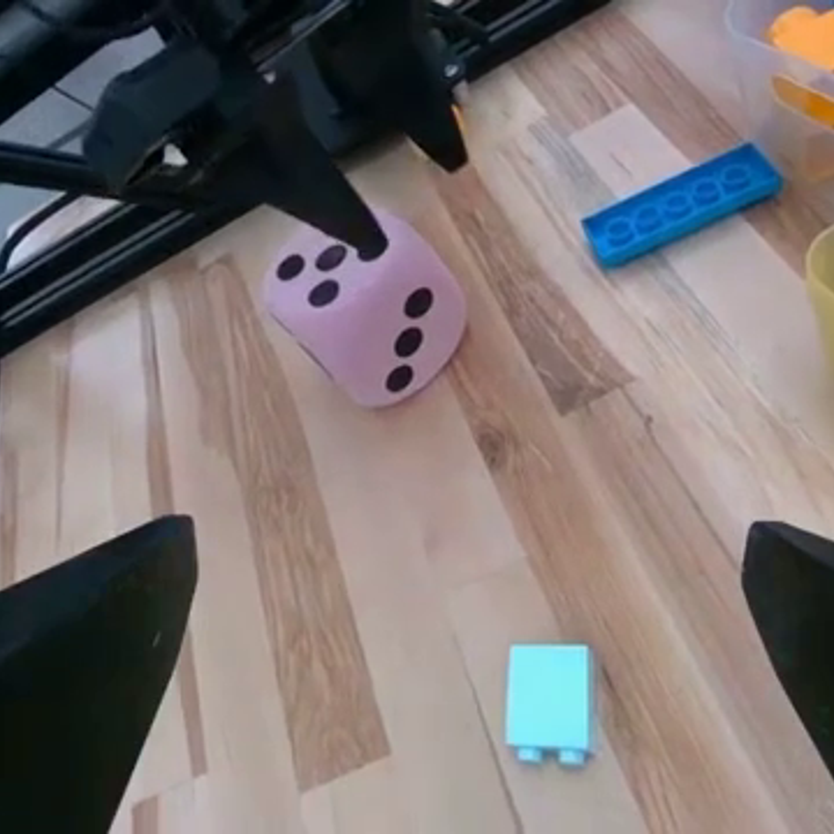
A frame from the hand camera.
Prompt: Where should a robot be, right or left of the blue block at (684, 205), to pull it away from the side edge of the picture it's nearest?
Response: left

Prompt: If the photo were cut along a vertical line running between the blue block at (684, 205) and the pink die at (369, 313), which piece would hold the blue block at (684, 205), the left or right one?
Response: right

